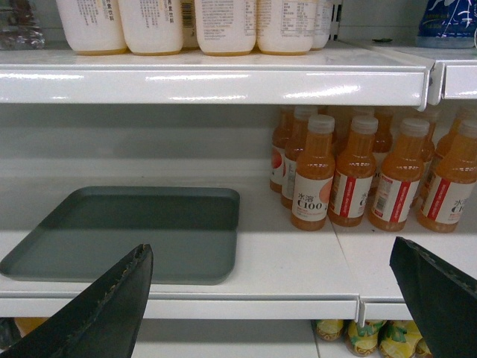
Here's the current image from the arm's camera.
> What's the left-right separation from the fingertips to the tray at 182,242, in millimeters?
left by 112 mm
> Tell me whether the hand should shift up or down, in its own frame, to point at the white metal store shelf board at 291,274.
down
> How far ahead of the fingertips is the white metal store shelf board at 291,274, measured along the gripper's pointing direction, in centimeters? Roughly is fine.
24 cm
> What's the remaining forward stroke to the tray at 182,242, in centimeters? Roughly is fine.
30 cm
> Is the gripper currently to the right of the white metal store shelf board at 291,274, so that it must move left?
no
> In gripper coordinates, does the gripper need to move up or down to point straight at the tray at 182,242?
down
